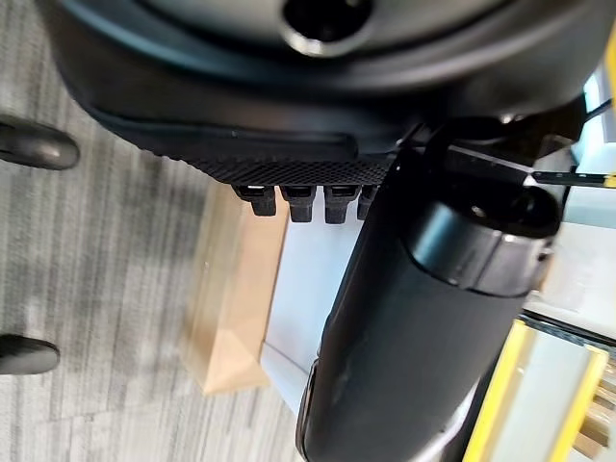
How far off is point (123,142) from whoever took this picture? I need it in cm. 52.9 cm
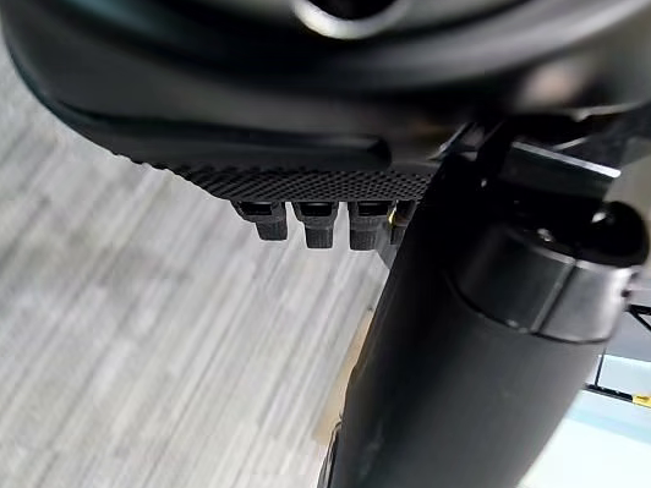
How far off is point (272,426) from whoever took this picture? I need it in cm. 113.1 cm
